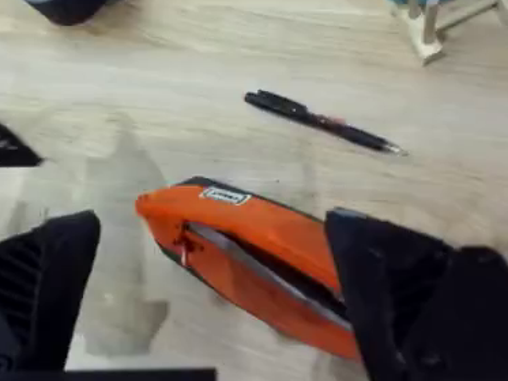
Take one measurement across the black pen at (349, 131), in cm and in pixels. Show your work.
True span ≈ 14.3 cm
Edges: (246, 93), (406, 153)
Apparent span = √((406 - 246)² + (153 - 93)²) = 171 px
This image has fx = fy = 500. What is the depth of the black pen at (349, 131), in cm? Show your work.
Distance from the camera = focal length · true span / apparent span = 500 · 14.3 / 171 = 41.8 cm
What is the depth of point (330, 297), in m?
0.308
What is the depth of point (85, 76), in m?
0.521
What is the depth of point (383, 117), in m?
0.406
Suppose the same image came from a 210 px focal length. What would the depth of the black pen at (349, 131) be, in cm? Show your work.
Distance from the camera = focal length · true span / apparent span = 210 · 14.3 / 171 = 17.6 cm
